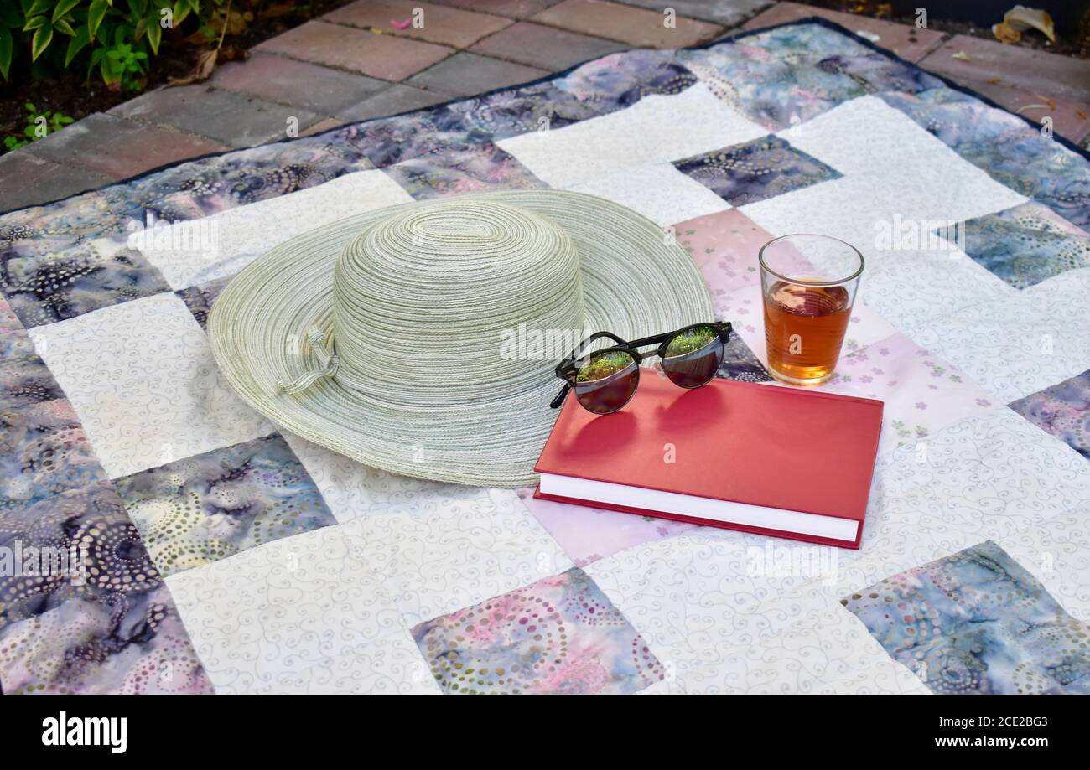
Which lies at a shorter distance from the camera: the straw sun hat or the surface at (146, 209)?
The straw sun hat is in front.
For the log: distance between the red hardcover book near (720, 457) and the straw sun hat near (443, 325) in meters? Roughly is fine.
Somewhere around 0.2 m.
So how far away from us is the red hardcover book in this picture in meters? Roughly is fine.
Maybe 1.1 m.
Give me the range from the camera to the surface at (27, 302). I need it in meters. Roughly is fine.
Maybe 1.4 m.
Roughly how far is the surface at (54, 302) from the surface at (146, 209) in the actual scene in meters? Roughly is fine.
It's about 0.2 m.
